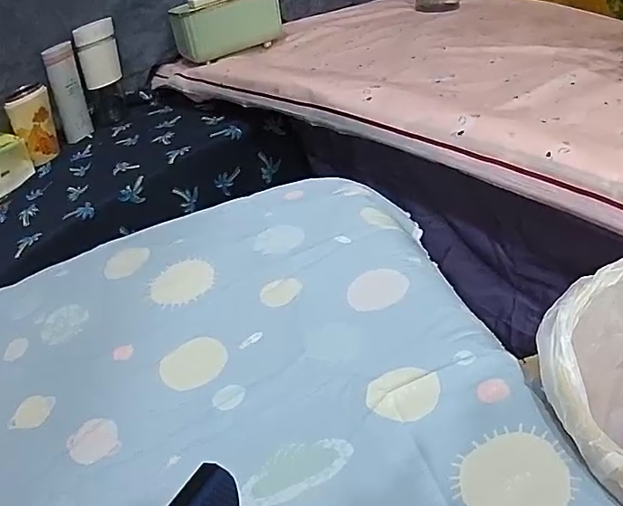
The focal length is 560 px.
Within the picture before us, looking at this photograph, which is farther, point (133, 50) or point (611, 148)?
point (133, 50)

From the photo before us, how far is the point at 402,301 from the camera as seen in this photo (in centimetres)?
40.6

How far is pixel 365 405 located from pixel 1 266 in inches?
22.43

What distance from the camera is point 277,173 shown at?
94.0 centimetres

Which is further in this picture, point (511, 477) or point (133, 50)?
point (133, 50)

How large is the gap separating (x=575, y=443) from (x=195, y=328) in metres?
0.293

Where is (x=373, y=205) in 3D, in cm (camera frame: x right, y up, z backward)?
(5.9, 4.6, -53.7)

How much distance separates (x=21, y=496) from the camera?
1.074ft

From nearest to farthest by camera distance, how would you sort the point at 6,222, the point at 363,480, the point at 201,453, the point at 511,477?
the point at 511,477 → the point at 363,480 → the point at 201,453 → the point at 6,222

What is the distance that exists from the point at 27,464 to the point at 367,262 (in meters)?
0.315

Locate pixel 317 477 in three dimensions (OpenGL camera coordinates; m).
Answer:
(-0.001, -0.126, -0.299)

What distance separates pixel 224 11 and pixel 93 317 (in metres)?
0.661

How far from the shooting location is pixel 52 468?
34.3 cm

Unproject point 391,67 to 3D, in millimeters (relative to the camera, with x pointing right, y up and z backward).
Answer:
(107, 273, -780)

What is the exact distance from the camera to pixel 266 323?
16.50 inches

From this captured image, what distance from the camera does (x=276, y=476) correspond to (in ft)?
1.003

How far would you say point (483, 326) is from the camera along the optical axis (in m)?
0.378

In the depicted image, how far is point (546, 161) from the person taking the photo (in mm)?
470

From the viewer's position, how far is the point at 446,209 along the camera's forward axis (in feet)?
2.620

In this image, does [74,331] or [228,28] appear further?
[228,28]

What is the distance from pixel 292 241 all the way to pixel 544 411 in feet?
0.911

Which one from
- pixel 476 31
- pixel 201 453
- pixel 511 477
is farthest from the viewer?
pixel 476 31

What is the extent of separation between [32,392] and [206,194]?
1.636 ft
